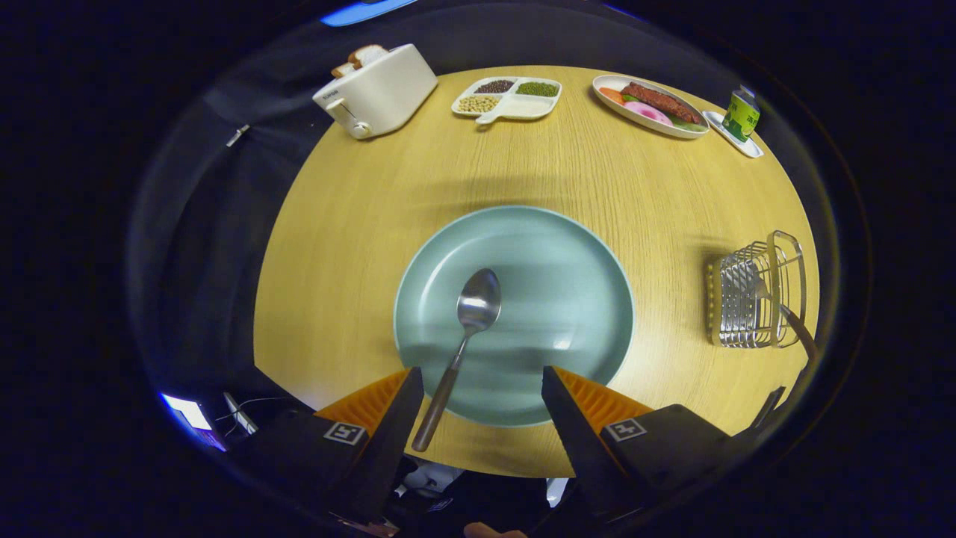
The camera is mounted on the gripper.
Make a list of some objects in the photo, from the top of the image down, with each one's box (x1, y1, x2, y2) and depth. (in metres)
white divided dish: [451, 76, 562, 125]; 0.265 m
light green plate: [394, 206, 634, 427]; 0.199 m
metal spoon: [412, 268, 501, 451]; 0.208 m

